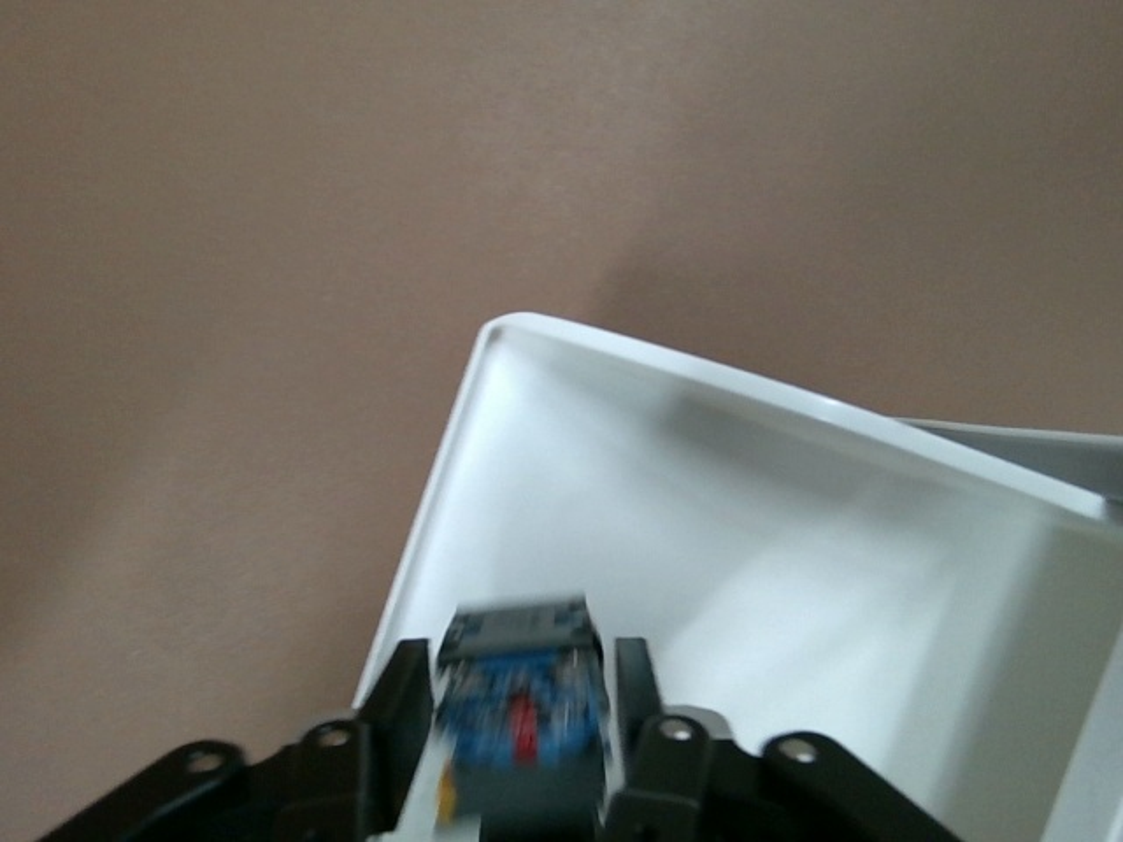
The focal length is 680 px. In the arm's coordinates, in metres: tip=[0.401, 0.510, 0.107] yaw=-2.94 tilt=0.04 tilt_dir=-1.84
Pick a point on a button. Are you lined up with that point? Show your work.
Button: at (520, 700)
Where the gripper would land: (521, 670)
Gap right in the picture ≈ 0.000 m
Gap up in the picture ≈ 0.006 m (as if seen from straight overhead; perspective puts the point's pixel below the landing spot)
Picture right, in the arm's axes = (cos(yaw), sin(yaw)) = (cos(-2.94), sin(-2.94)) = (-0.980, -0.200)
Picture up, in the arm's axes = (-sin(yaw), cos(yaw)) = (0.200, -0.980)
Move = gap right × picture right + gap up × picture up = 0.000 × (-0.980, -0.200) + 0.006 × (0.200, -0.980) = (0.001, -0.006) m
Goal = tip + move = (0.401, 0.510) + (0.001, -0.006) = (0.402, 0.504) m
Distance to move = √(0.001² + (-0.006)²) = 0.006 m
Lined up (within 0.02 m)? 0.006 < 0.02, so yes
